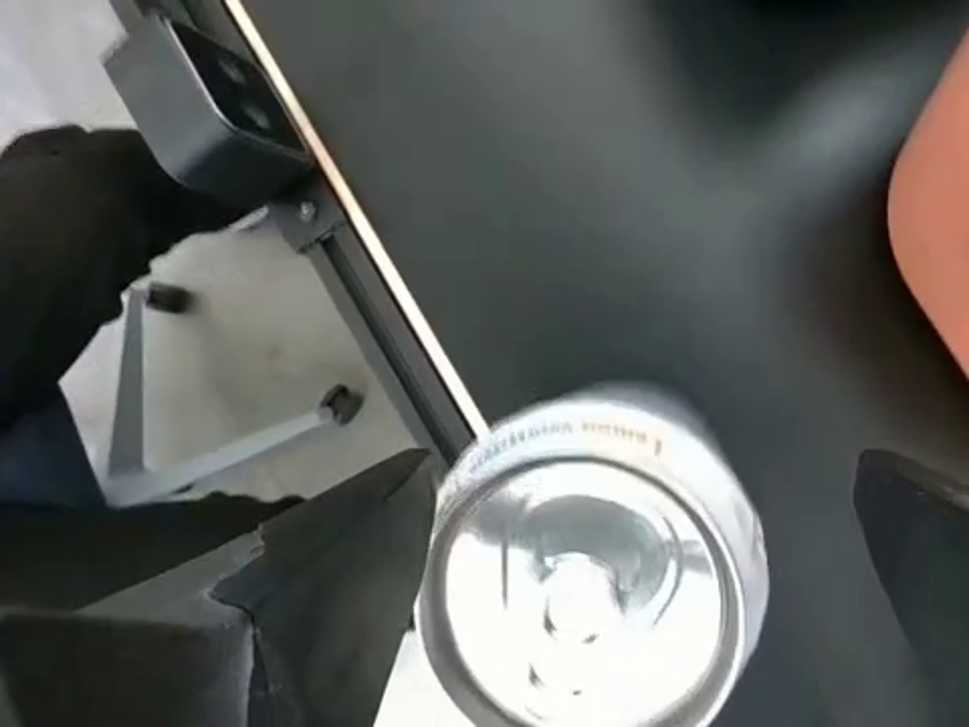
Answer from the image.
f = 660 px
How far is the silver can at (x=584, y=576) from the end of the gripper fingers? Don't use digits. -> Two centimetres
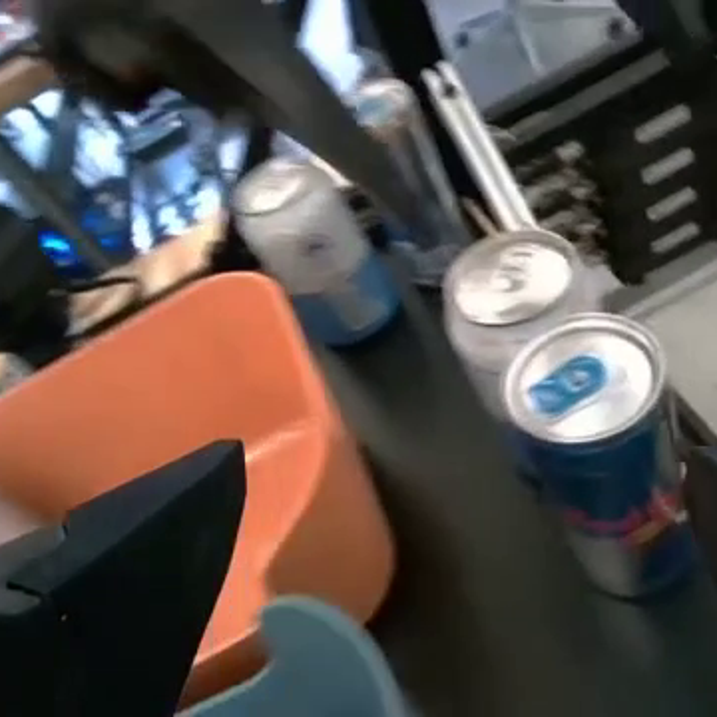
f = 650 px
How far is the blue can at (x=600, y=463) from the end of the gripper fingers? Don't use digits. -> Ten centimetres
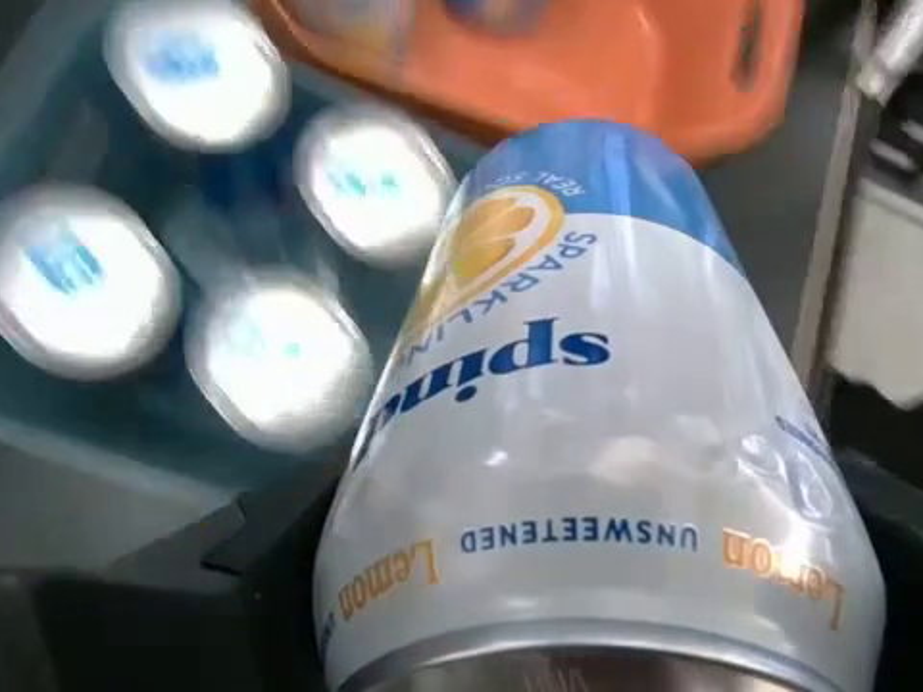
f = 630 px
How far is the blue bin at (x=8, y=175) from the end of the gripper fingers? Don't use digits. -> Twenty-three centimetres
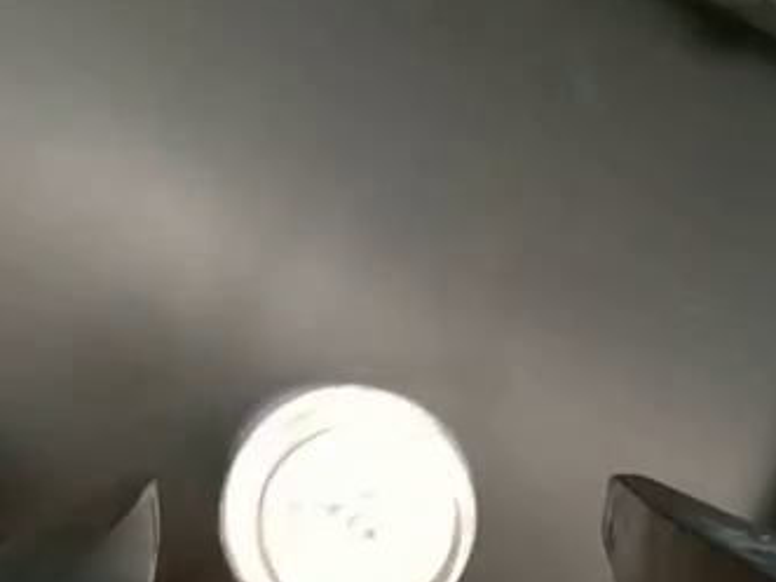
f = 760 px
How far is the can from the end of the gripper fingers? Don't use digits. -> Eight centimetres
